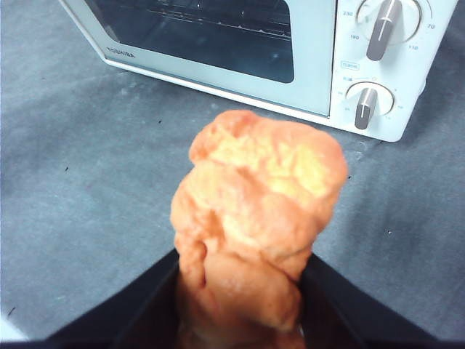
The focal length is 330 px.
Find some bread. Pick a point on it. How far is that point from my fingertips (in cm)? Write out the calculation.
Where the fingertips would meet: at (240, 252), depth ≈ 12.3 cm
Bread: at (252, 205), depth ≈ 8.9 cm
Ahead = object depth − fingertip depth = 8.9 − 12.3 = -3.4 cm
Right of the fingertips ≈ 0.3 cm
Down from the fingertips ≈ -2.1 cm
Straight-line distance = √(ahead² + right² + down²) = √((-3.4)² + 0.3² + (-2.1)²) = 4.0 cm
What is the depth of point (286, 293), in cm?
8.6
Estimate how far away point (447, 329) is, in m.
0.248
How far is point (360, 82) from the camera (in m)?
0.254
